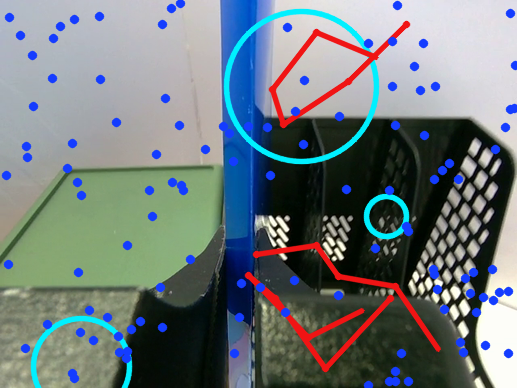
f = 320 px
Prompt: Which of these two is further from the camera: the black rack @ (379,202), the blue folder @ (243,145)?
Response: black rack

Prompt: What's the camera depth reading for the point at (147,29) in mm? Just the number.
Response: 437

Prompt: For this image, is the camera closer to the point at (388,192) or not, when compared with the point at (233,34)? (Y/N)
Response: N

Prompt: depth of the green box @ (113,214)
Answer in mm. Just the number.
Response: 294

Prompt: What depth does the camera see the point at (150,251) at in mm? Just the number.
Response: 257

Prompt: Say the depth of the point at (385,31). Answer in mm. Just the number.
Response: 356

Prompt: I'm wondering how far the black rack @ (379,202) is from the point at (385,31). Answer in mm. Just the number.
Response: 194

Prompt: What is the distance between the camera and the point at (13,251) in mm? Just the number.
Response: 257

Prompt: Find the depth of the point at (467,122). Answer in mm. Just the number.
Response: 311

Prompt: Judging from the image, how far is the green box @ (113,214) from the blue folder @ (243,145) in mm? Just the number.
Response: 245

